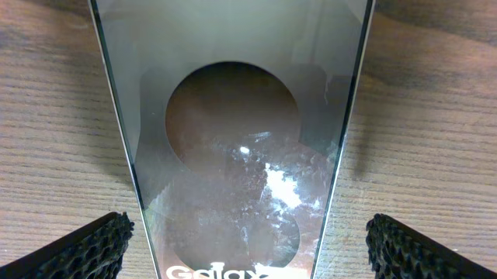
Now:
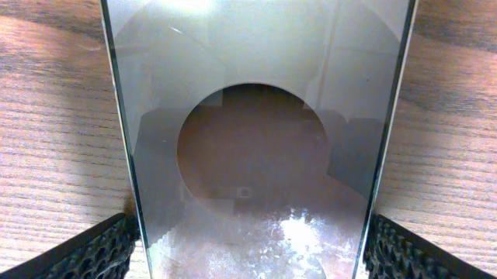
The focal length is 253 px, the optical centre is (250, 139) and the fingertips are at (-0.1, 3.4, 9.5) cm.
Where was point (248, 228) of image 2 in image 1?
[230, 189]
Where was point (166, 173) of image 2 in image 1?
[156, 142]
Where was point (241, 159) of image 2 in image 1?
[222, 129]
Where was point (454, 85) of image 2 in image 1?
[413, 62]
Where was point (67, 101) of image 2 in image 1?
[60, 76]
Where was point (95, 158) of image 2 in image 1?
[90, 129]
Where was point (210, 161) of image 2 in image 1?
[194, 131]
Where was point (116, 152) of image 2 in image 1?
[110, 124]
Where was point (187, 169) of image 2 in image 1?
[175, 139]
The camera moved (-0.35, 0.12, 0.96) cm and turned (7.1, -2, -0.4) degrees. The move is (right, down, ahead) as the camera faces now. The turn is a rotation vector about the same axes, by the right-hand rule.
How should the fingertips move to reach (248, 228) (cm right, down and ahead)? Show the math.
Match in image 1: (230, 189)
Lens distortion: small
Corrected for the turn = (230, 189) rotated by (-7.1, 2, 0.4) degrees = (238, 222)
Parallax in x = 238 − 248 = -10 px
Pixels from centre = 238 − 250 = -12 px
Depth = (focal length × move right − pixels from centre × move ahead) / parallax = (253 × (-0.35) − (-12) × 0.96) / (-10) = (-88.55 − (-11.52)) / (-10) = -77.03 / (-10) = 7.7 cm
Right of the camera = (x − centre x) × depth / focal length = (248 − 250) × 7.7 / 253 = -0.1 cm
Down from the camera = (y − centre y) × depth / focal length = (228 − 139) × 7.7 / 253 = 2.7 cm
Offset = (right, down, depth) − fingertips = (-0.1, 2.7, 7.7) − (-0.1, 3.4, 9.5) = (0.0, -0.7, -1.8) cm
If I closed now, would that point be between the fingertips? maybe
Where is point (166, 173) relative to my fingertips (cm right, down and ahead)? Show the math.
Match in image 1: (156, 142)
Lens distortion: small
Corrected for the turn = (156, 142) rotated by (-7.1, 2, 0.4) degrees = (165, 173)
Parallax in x = 165 − 166 = -1 px, too small to triangulate
Estimated depth ≈ 7.7 cm
Right of the camera = (x − centre x) × depth / focal length = (166 − 250) × 7.7 / 253 = -2.6 cm
Down from the camera = (y − centre y) × depth / focal length = (173 − 139) × 7.7 / 253 = 1.0 cm
Offset = (right, down, depth) − fingertips = (-2.6, 1.0, 7.7) − (-0.1, 3.4, 9.5) = (-2.5, -2.4, -1.8) cm
If I closed now, would that point be between the fingertips? no
